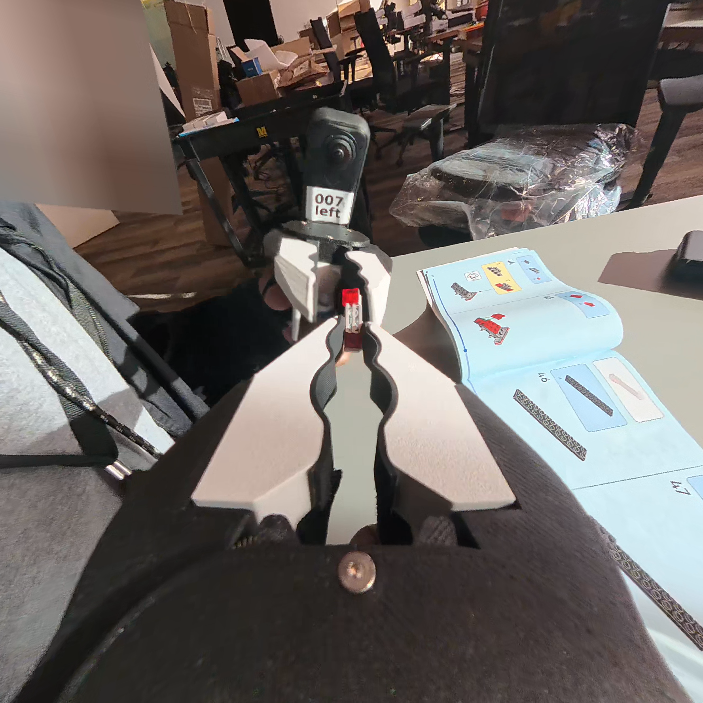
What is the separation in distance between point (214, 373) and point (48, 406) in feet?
0.578

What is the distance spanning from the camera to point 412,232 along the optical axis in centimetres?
207.4

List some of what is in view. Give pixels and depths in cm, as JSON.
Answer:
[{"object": "long dark plate", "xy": [669, 608], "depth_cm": 15.9}, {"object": "open instruction booklet", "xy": [553, 343], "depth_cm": 25.6}]

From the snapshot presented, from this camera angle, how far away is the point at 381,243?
2.015 meters

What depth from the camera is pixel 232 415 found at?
8.4 centimetres

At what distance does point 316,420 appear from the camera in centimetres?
8.3

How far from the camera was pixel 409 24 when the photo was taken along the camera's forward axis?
2887mm

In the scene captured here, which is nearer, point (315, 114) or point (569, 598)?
point (569, 598)

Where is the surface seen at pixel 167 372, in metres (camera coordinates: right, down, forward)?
(-0.196, 0.022, 0.345)

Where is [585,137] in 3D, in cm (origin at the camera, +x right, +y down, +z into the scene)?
(58.4, -53.2, 78.4)

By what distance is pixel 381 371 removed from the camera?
102 millimetres

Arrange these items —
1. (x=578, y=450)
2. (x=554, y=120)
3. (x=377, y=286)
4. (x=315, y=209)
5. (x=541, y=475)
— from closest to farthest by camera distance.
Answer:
(x=541, y=475) < (x=377, y=286) < (x=578, y=450) < (x=315, y=209) < (x=554, y=120)

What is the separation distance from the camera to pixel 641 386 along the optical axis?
236mm

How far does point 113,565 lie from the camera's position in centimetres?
5.4

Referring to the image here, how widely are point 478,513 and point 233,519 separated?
48 millimetres

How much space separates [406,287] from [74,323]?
12.62 inches

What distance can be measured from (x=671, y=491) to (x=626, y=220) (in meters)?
0.332

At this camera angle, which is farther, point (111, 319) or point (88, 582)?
point (111, 319)
